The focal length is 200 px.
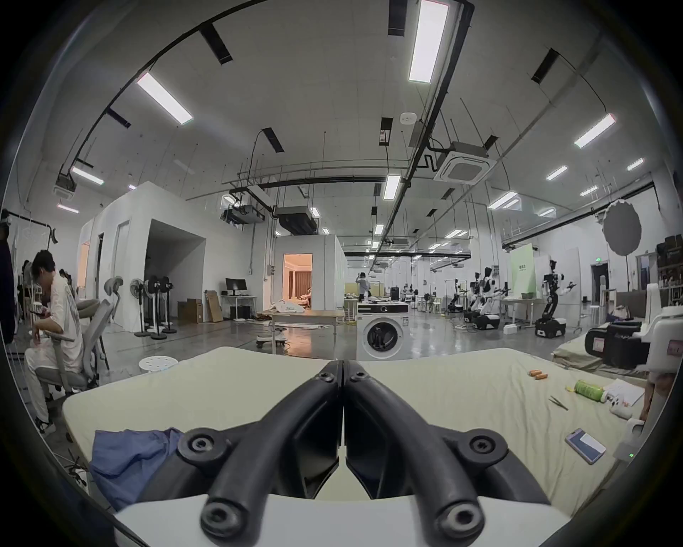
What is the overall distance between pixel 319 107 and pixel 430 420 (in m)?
5.74

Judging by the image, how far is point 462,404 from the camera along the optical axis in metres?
0.54

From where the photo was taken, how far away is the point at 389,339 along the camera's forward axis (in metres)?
2.24

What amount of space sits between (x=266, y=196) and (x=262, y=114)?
7.567 feet

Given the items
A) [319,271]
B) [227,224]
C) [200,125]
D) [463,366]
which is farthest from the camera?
[319,271]

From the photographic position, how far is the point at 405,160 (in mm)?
5723

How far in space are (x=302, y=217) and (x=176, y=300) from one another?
4.77m

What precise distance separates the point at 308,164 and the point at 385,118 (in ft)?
10.30

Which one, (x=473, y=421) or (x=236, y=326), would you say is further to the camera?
(x=236, y=326)

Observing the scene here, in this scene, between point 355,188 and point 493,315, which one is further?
point 355,188

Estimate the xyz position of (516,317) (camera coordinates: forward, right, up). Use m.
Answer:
(4.512, 5.269, -1.327)

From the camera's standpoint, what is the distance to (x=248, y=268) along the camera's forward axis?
6.78 metres

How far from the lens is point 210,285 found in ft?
16.54

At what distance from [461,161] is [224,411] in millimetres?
4347

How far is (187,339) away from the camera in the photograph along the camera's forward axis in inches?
113.46

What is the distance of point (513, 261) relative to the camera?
4.45 metres

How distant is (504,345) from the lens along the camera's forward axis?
2692mm

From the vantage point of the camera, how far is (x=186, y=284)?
4.77 m

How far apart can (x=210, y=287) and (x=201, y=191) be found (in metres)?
5.00

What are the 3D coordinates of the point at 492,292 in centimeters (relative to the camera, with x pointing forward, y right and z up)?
(414.5, 376.2, -45.7)

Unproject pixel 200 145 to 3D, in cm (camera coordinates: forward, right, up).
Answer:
(451.6, -451.0, 410.6)

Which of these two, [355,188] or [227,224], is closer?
[227,224]

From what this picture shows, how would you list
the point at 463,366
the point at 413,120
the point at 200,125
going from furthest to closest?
the point at 200,125, the point at 413,120, the point at 463,366
